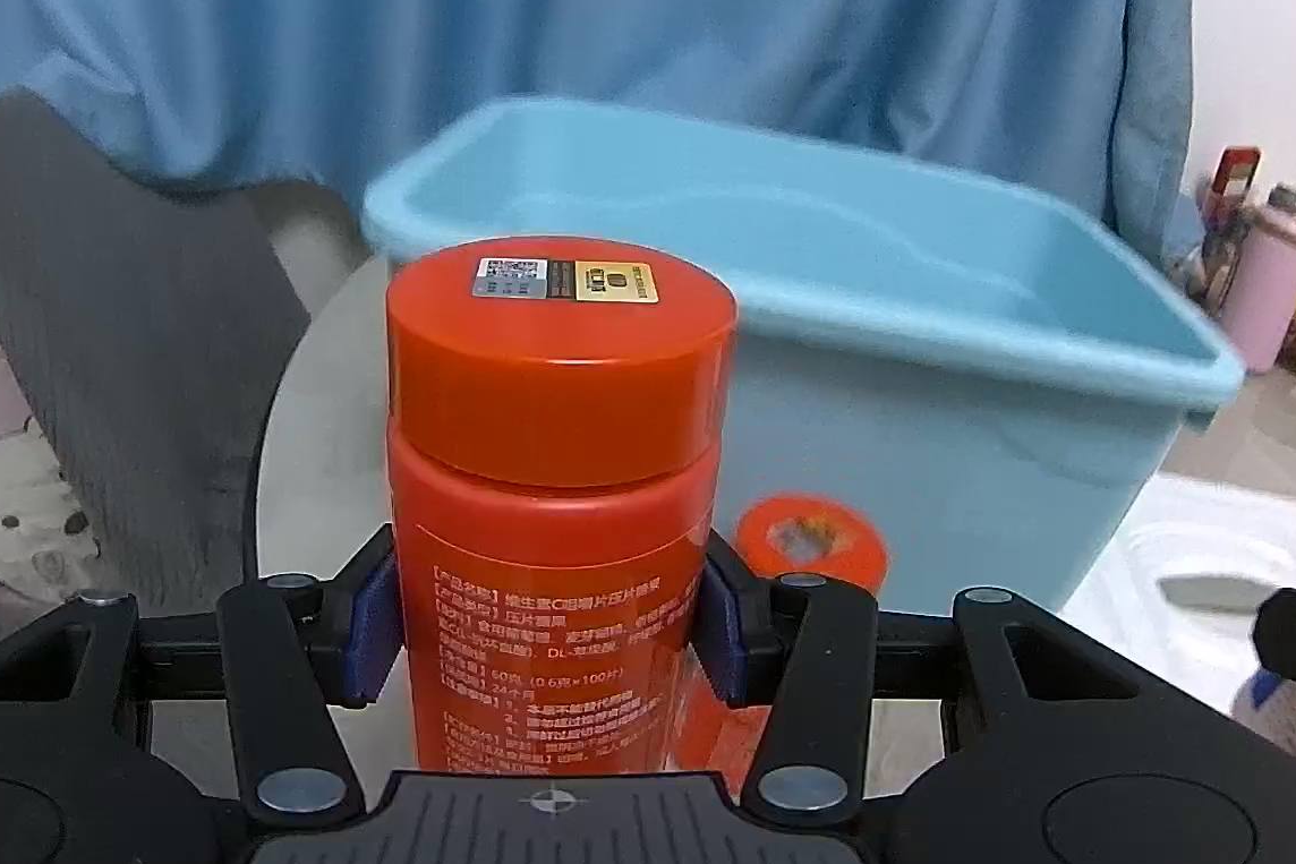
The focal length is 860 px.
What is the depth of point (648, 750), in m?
0.122
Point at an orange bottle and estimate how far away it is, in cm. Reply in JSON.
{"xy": [556, 370], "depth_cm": 9.2}
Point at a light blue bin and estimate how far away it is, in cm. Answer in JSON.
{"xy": [960, 360], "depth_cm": 23.1}
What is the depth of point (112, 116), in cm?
71.6
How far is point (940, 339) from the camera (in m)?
0.229
